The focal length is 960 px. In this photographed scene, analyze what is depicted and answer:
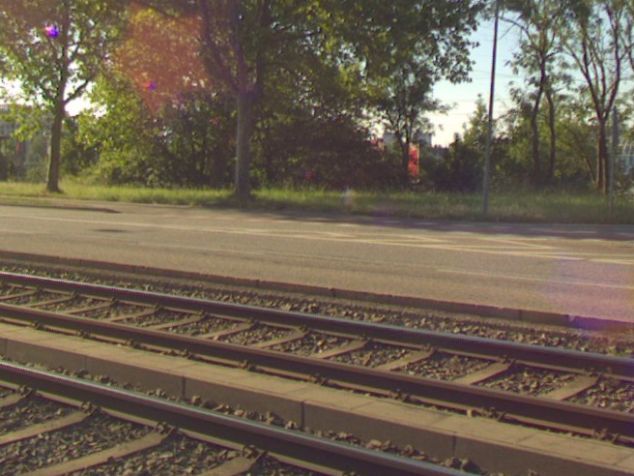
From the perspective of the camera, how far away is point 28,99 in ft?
112

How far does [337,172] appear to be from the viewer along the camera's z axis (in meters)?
57.1

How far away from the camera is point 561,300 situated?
1029 cm

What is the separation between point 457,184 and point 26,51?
21.6 metres

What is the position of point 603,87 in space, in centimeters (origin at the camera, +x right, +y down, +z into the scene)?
(1332, -685, 4555)

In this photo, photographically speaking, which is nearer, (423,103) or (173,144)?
(173,144)

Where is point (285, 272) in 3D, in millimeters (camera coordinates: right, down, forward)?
(-421, 421, 12526)

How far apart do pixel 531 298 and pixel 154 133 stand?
4295 cm

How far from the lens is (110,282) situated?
11.5 metres

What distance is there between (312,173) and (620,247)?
48682 mm

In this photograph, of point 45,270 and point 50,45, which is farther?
point 50,45

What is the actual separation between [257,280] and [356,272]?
1.65 metres

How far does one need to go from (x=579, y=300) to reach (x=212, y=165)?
1665 inches

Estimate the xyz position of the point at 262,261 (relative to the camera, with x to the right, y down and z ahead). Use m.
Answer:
(-0.80, 0.32, 14.08)

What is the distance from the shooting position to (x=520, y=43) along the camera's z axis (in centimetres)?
4860

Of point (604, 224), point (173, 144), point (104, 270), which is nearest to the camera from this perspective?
point (104, 270)

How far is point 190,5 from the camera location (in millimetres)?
34662

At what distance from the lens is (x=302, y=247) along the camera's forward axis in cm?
1688

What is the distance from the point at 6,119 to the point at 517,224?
20.4m

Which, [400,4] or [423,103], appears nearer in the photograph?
[400,4]

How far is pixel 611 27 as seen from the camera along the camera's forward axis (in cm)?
4803

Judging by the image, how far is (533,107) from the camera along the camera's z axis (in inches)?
1933

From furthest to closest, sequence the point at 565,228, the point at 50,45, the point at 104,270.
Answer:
the point at 50,45, the point at 565,228, the point at 104,270
